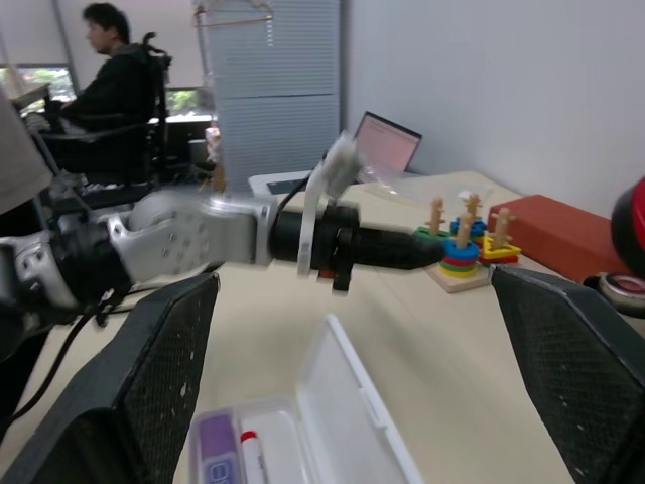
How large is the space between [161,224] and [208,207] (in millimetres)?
35

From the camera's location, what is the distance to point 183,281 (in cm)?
9.3

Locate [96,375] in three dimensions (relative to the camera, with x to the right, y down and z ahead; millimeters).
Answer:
(-34, 20, 61)

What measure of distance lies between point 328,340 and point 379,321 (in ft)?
0.567

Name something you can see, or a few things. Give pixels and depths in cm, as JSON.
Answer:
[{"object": "lid", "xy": [348, 404], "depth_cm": 25.7}]

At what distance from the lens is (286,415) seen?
1.105 ft

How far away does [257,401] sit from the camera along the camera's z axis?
0.346 meters

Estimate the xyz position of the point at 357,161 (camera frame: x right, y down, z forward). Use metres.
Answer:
(0.028, -0.058, 0.284)

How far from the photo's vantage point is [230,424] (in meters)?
0.321

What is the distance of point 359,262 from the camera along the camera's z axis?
1.037 ft

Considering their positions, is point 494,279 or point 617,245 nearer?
point 494,279

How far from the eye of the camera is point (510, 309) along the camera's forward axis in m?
0.093

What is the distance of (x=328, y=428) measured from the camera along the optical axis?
285 mm

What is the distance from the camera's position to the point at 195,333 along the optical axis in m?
0.086

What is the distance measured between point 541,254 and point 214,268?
1.497 feet

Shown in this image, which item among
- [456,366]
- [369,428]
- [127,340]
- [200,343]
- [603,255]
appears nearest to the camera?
[127,340]

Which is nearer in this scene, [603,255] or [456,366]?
[456,366]
